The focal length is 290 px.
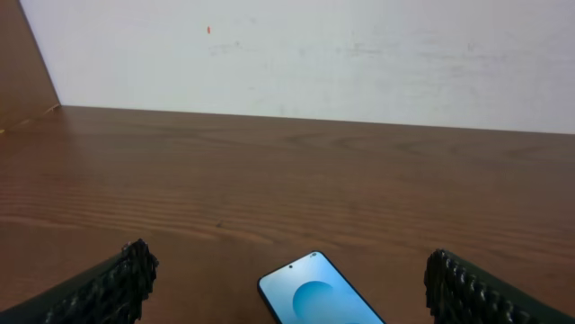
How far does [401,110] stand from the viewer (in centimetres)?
60.2

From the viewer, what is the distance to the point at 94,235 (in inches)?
12.66

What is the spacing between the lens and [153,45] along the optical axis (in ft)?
1.847

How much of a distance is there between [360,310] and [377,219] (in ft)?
0.445

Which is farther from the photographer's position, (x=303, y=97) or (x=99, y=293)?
(x=303, y=97)

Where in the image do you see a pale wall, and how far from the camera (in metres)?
(305,54), 0.555 metres

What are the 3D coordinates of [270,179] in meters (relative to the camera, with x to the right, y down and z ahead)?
(-0.027, 0.025, 0.426)

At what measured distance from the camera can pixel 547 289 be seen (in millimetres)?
284

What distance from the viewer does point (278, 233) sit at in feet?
1.098

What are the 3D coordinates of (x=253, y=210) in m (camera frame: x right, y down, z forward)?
(-0.045, 0.060, 0.368)

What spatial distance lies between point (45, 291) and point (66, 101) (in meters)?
0.518

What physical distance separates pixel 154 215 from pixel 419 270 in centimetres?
30.5

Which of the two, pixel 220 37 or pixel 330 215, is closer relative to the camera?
pixel 330 215

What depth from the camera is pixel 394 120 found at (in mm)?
613

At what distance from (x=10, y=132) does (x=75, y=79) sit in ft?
0.514

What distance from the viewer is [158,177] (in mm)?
420

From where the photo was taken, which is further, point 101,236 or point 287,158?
point 287,158

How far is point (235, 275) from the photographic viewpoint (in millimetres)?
284
